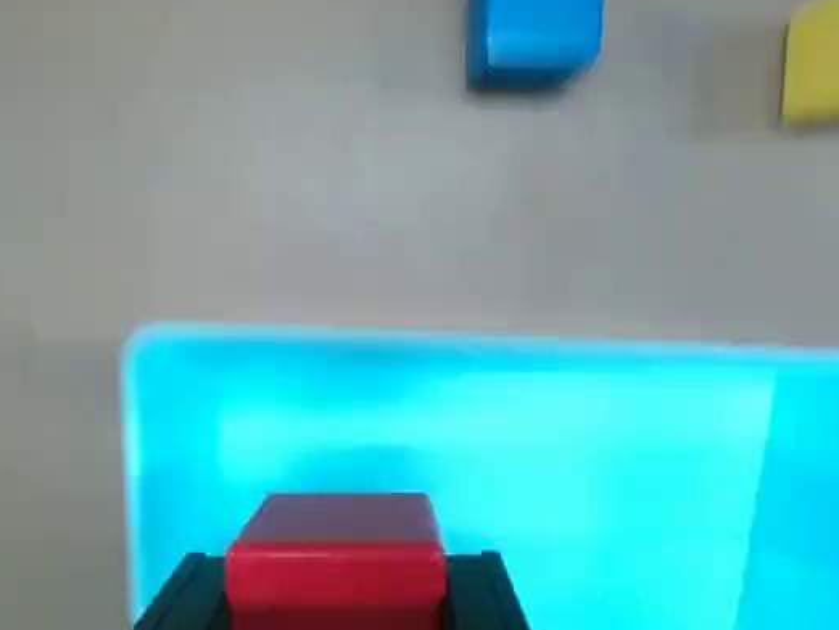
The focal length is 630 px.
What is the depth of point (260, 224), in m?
0.31
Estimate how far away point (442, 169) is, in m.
0.31
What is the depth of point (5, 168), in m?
0.30
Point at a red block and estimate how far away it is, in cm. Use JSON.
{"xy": [335, 614], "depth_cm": 12.4}
